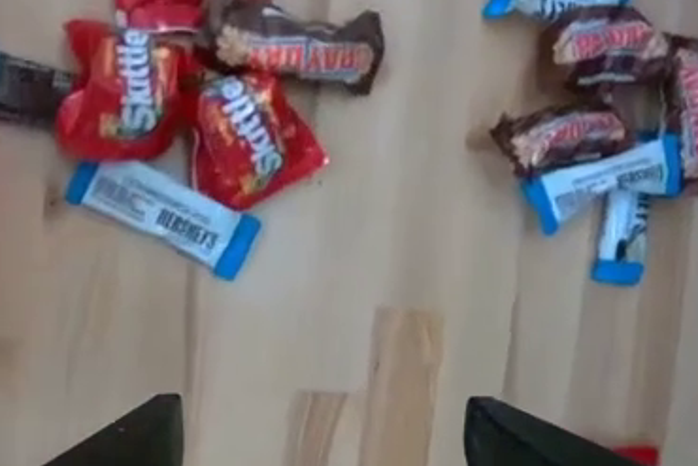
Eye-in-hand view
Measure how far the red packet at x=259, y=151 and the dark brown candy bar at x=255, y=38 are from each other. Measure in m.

I get 0.053 m.

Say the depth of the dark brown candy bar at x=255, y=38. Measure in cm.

Its depth is about 28.9 cm.

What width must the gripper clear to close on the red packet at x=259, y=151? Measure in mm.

It's about 55 mm across.

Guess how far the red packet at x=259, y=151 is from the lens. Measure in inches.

I'd estimate 11.6 in.

